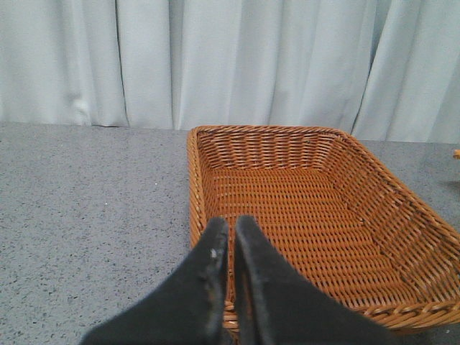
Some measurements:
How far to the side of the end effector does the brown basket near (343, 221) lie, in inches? Right: 5.5 in.
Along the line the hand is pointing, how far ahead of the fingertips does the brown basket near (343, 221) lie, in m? About 0.272 m.
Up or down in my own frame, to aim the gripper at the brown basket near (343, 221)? Down.
